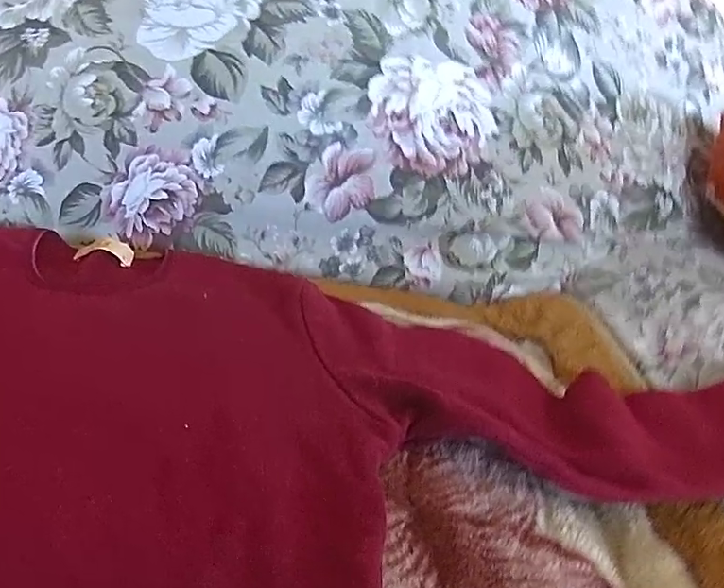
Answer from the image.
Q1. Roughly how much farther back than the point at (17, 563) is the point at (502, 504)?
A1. Roughly 0.119 metres farther from the camera.

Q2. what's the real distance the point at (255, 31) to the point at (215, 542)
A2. Just about 0.433 metres.

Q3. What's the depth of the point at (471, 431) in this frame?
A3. I'd estimate 0.284 metres.

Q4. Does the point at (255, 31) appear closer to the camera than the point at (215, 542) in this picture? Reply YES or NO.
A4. NO.

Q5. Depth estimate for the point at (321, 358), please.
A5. I'd estimate 0.326 metres.

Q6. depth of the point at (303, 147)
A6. 0.483 metres.

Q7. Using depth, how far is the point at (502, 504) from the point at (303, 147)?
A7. About 0.328 metres, straight-line.

